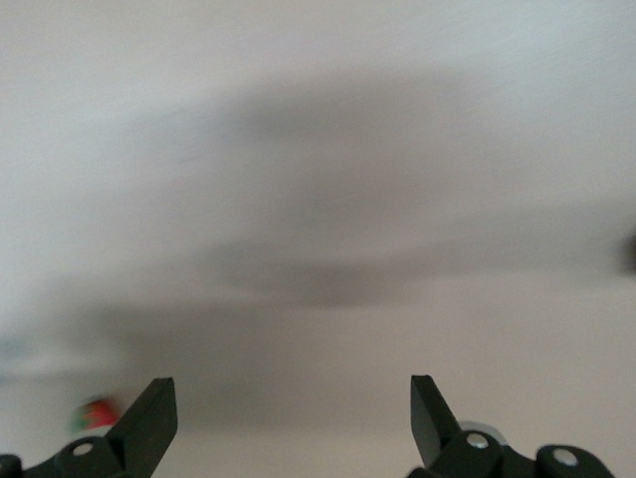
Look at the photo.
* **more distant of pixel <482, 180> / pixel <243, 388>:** pixel <243, 388>
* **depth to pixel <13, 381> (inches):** 15.2
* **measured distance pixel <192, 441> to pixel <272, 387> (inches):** 4.4
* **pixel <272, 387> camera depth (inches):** 12.4
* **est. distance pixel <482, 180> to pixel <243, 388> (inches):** 9.4
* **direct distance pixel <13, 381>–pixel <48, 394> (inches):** 1.5
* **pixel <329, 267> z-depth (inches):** 10.3
